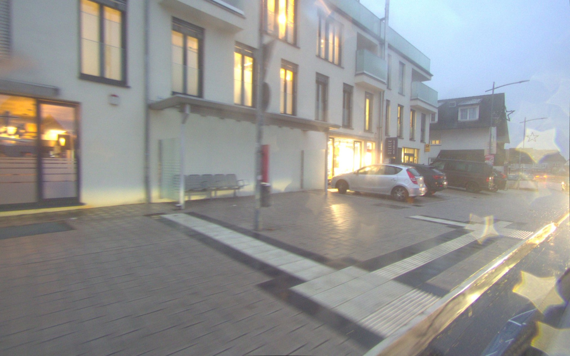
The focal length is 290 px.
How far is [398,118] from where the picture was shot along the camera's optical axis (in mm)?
21883

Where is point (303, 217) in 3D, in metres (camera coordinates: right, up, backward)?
(0.57, -1.04, -7.40)

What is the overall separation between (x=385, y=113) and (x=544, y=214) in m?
10.5

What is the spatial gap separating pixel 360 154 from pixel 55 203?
1554 cm

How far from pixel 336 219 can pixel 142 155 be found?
6019 mm

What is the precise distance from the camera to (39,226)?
5.85 metres

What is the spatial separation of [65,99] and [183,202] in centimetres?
407

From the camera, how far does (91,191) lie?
8.00 meters

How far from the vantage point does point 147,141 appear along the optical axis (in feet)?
29.2

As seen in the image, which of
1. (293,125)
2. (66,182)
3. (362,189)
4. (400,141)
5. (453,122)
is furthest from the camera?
(453,122)

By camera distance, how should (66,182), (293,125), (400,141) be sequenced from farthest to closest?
(400,141) > (293,125) > (66,182)

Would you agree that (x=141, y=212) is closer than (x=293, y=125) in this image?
Yes

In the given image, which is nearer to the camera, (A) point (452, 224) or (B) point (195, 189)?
(A) point (452, 224)

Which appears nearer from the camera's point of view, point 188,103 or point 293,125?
point 188,103

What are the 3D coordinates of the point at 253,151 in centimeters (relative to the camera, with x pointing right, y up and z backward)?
(-113, 91, -1208)

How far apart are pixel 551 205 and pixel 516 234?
10.7m

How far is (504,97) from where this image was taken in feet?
114

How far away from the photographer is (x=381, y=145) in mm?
19872

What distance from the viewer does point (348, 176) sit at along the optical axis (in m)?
13.5

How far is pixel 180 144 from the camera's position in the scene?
9850mm

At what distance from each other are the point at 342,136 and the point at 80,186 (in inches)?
498

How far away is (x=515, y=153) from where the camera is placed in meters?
28.7

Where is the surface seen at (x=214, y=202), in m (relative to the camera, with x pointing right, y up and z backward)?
(-2.18, -0.87, -9.64)
